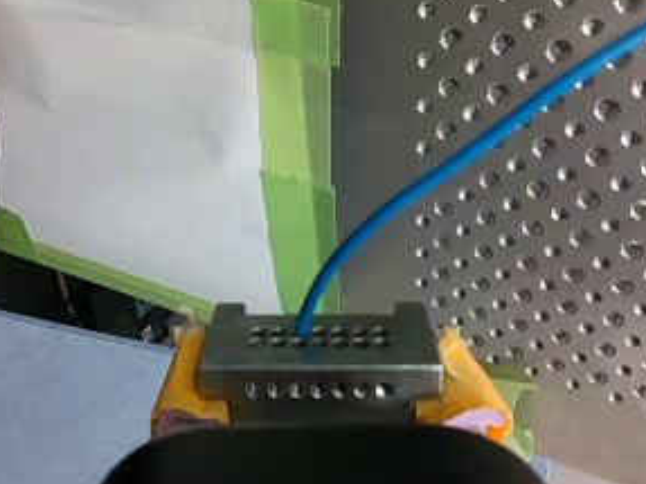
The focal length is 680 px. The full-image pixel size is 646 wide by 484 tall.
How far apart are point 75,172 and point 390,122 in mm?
253

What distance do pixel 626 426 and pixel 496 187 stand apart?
0.147 m

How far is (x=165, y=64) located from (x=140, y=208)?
0.117 metres

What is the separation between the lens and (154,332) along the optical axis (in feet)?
3.378

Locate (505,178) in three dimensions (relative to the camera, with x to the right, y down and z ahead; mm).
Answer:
(77, -27, 290)

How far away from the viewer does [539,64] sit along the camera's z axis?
25.5 cm

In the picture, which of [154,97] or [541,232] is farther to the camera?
[154,97]

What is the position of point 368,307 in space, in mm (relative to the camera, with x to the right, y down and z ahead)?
(25, 37, 383)

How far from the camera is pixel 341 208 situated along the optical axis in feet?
1.136

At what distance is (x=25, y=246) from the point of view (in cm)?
54.9

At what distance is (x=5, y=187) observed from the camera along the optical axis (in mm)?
519

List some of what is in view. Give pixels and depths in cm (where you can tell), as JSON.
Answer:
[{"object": "silver perforated metal bench", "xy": [613, 282], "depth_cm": 29.6}, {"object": "small grey metal block", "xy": [323, 359]}, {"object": "thin blue cable", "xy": [458, 156]}]

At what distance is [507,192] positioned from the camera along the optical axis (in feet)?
0.963

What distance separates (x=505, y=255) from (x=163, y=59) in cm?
19.8

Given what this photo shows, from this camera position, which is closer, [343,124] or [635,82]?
[635,82]

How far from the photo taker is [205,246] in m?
0.424

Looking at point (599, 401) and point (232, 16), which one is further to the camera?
point (599, 401)

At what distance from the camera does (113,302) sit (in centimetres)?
93.2
